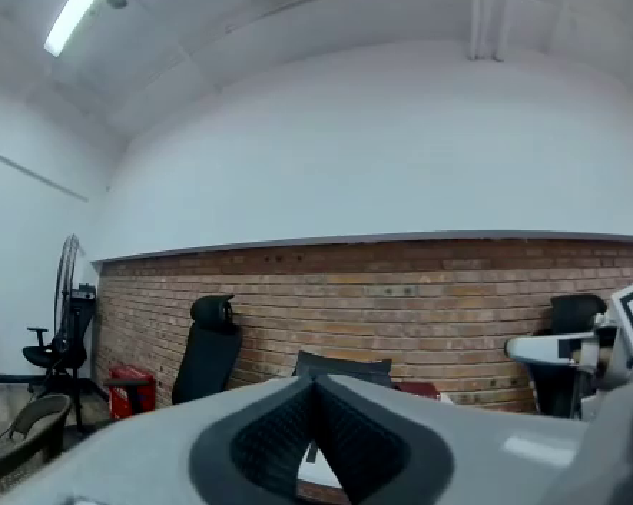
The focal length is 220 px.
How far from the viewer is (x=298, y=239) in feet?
3.329

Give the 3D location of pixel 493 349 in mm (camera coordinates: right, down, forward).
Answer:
(763, 401, 721)

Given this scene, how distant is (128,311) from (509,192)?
2707 millimetres

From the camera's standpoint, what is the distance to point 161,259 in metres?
1.517

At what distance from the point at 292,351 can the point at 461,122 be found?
145.7 cm

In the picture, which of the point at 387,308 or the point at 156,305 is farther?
the point at 156,305

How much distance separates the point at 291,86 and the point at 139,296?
2055 mm

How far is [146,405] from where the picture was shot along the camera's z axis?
1.071 m

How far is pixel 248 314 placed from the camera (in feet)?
3.687

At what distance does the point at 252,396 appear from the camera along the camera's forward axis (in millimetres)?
78

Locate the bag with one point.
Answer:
(341, 371)

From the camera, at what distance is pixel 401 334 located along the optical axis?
869 mm

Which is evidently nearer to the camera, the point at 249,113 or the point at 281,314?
the point at 281,314

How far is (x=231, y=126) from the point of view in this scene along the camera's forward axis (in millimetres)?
1488

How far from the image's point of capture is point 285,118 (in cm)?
131.8

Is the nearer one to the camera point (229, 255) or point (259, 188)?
point (259, 188)

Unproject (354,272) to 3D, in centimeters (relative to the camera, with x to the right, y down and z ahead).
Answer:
(18.1, 9.5, 102.1)

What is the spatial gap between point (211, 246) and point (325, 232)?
697mm
